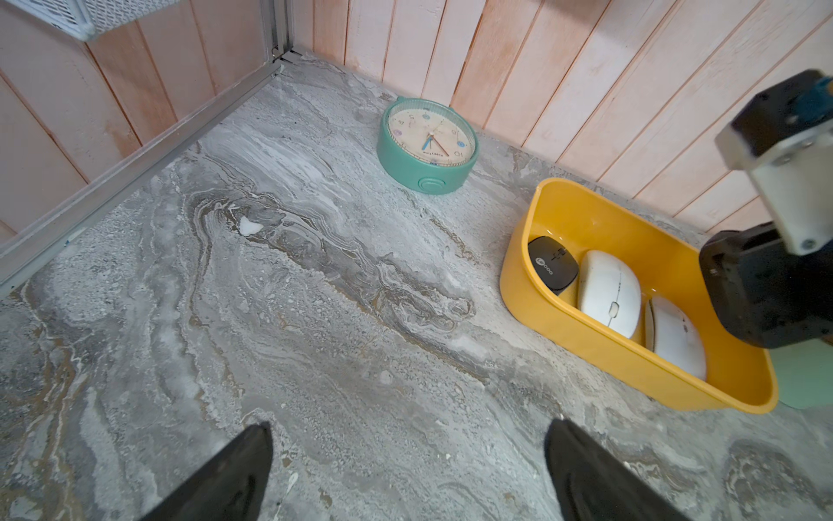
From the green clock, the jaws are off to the left as seen in the photo.
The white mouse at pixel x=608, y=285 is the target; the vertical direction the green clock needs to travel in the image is down.
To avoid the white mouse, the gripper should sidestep left.
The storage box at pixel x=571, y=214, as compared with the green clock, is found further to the right in the image.
